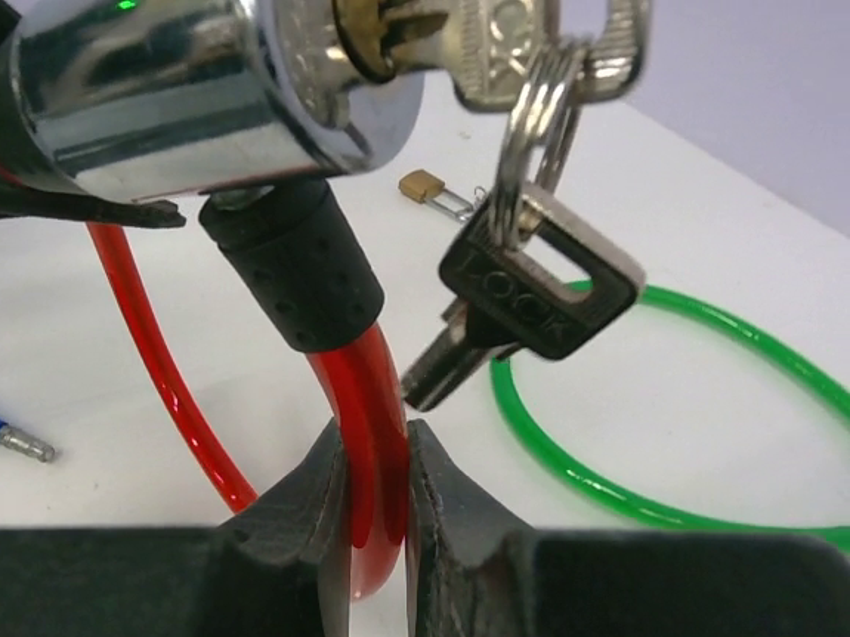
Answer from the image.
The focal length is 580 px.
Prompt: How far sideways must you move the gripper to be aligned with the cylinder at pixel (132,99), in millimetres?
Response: Left 33 millimetres.

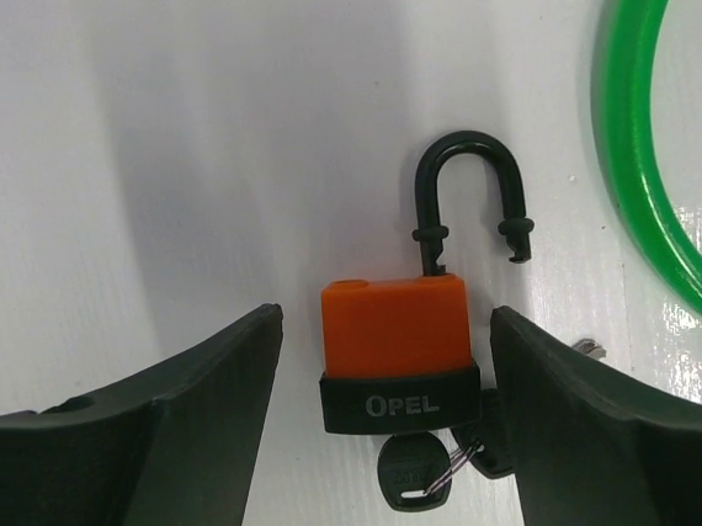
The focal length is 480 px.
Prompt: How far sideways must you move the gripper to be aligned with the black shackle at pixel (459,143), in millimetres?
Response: Right 23 millimetres.

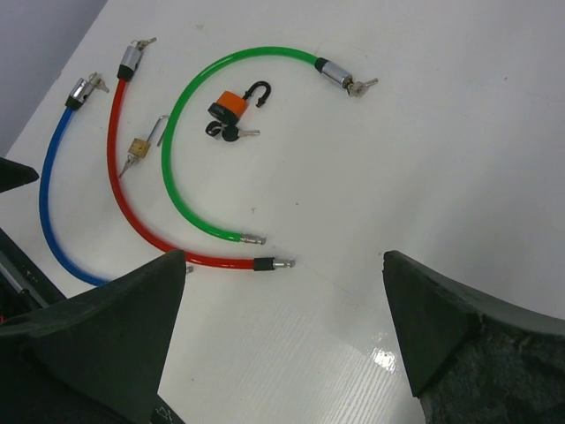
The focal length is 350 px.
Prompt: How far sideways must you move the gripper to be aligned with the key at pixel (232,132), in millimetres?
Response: Left 76 millimetres.

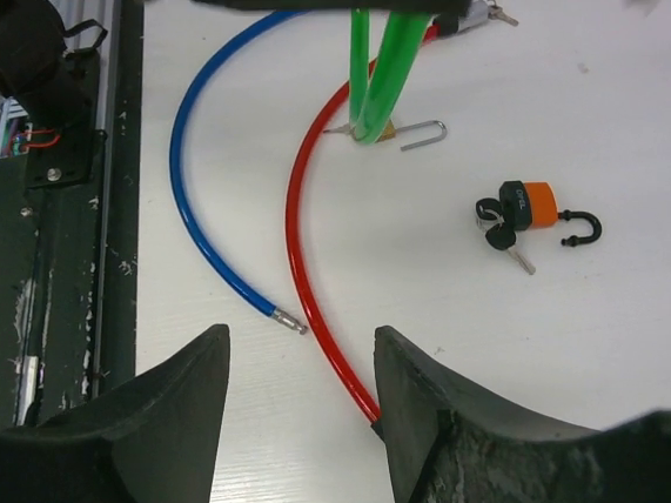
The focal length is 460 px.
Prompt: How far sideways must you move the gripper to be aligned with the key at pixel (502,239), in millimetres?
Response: Right 179 millimetres.

